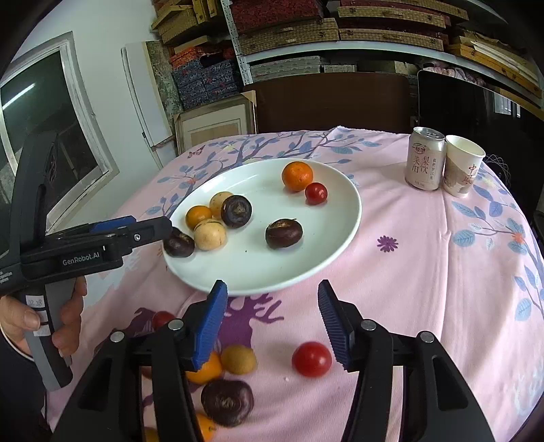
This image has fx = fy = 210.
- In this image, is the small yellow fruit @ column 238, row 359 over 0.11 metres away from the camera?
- yes
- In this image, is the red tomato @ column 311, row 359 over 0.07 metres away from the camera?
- yes
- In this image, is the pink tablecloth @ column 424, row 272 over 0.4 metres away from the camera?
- no
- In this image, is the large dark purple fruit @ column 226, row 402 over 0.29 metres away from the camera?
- no
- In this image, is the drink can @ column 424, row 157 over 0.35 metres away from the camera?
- no
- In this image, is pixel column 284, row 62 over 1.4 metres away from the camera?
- no
